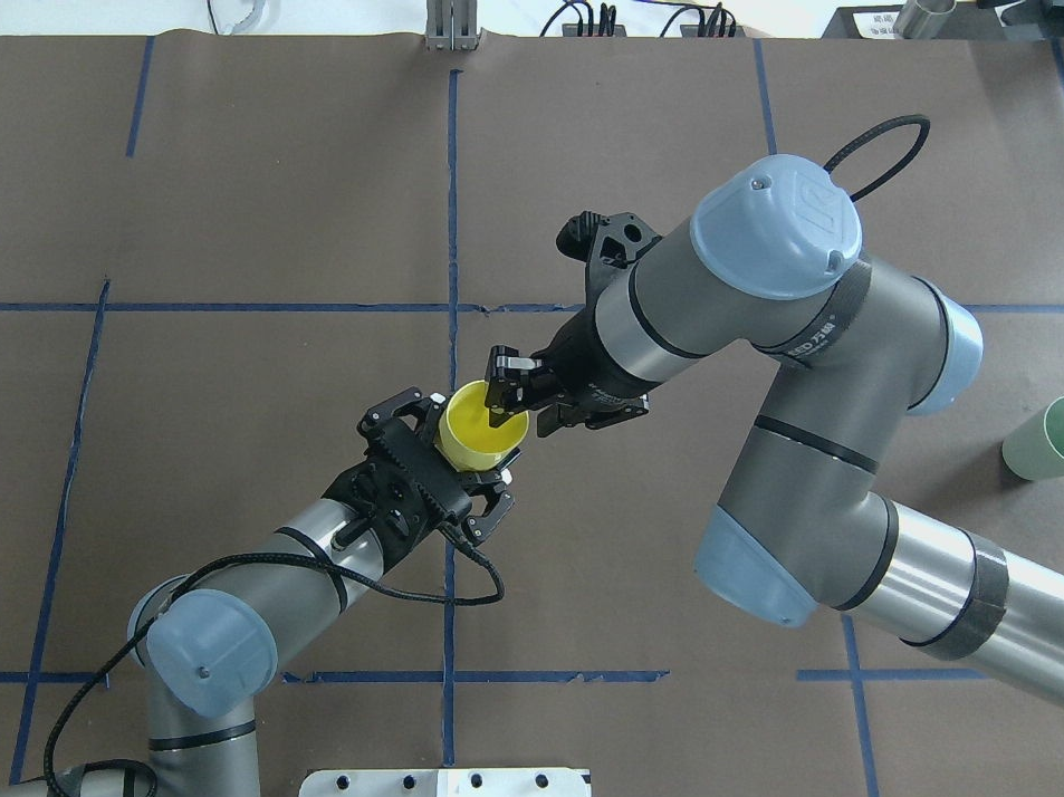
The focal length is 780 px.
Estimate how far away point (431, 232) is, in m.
0.932
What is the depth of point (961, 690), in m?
0.758
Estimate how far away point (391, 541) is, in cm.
55.7
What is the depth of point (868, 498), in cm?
46.1
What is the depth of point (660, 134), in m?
0.984
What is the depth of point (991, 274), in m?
0.918
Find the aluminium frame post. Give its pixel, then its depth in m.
(451, 25), 0.992 m
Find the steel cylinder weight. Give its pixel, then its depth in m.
(917, 19), 1.076 m
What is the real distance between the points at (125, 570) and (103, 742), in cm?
15.9
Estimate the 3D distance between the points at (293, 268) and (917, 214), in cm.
75.1
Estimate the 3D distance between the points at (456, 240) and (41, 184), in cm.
50.9
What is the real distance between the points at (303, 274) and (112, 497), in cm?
32.1
